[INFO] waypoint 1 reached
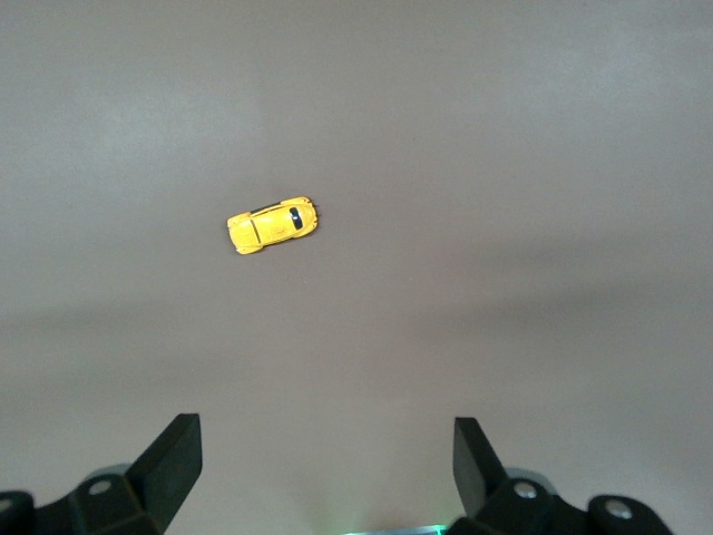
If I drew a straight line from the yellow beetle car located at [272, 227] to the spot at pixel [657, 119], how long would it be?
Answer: 46.7 cm
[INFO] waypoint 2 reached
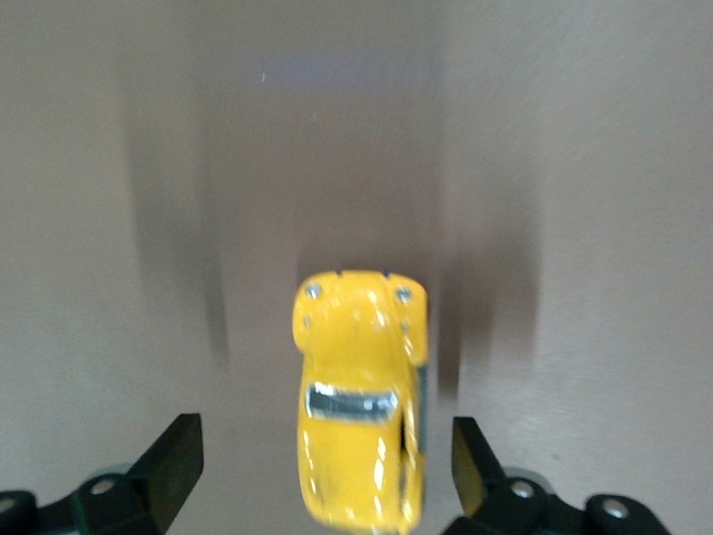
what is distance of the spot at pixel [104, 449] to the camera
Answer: 20.5 cm
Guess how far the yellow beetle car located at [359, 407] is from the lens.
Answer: 13.2 cm
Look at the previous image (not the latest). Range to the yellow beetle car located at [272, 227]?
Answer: 49.7 cm
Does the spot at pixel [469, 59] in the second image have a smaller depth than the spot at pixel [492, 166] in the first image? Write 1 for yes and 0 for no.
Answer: 1
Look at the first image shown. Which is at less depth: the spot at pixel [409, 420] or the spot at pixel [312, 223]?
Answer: the spot at pixel [312, 223]
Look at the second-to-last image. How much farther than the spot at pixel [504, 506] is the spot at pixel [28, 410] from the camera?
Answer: 49.2 cm
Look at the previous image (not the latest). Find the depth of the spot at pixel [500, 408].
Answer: 58.8 cm
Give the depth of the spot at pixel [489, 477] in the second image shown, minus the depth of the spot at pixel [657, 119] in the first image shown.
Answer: -38.6 cm
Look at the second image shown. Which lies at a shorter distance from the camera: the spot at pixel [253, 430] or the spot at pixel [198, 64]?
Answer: the spot at pixel [198, 64]
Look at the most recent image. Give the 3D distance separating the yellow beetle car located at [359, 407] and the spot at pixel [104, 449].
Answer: 15.0 cm
